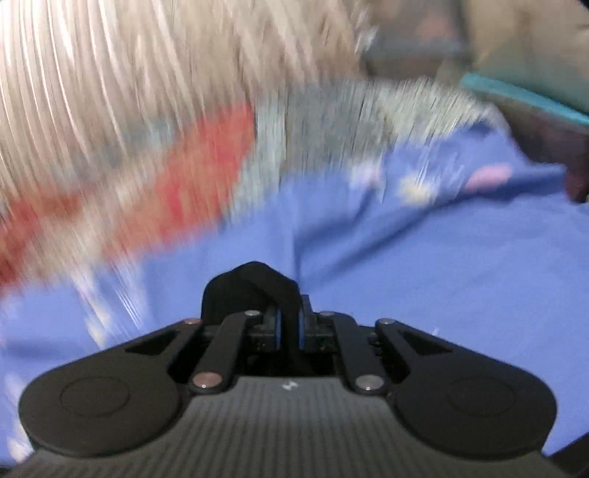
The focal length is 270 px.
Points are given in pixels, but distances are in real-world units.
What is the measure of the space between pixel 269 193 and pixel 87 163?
3.712 ft

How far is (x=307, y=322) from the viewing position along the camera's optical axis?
4.17 inches

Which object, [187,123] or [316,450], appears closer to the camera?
[316,450]

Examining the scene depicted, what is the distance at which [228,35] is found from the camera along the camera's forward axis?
2.831 ft

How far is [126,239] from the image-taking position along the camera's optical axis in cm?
50.3

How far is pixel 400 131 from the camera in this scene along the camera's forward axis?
513 mm

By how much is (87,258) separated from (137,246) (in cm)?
15.6

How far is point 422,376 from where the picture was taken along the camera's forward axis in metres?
0.062

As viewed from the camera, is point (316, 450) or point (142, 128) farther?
point (142, 128)

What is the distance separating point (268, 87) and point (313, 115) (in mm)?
564

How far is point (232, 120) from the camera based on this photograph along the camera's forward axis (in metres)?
0.763

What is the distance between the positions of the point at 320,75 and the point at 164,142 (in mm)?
684

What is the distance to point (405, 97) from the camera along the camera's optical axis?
58.0 centimetres

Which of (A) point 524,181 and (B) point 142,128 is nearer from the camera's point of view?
(A) point 524,181

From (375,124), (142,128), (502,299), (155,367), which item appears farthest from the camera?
(142,128)

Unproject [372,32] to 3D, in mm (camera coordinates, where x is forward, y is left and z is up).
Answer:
(905, -314, 937)

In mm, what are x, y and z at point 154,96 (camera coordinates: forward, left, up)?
(946, 583, 659)

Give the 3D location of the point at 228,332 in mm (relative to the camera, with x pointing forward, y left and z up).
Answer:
(88, 22, -24)

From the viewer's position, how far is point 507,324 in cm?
23.5

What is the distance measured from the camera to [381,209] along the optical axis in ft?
1.392

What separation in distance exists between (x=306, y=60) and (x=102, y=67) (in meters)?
0.858

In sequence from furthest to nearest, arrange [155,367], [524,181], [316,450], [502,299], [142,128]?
1. [142,128]
2. [524,181]
3. [502,299]
4. [155,367]
5. [316,450]

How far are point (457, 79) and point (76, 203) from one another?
1.292 meters
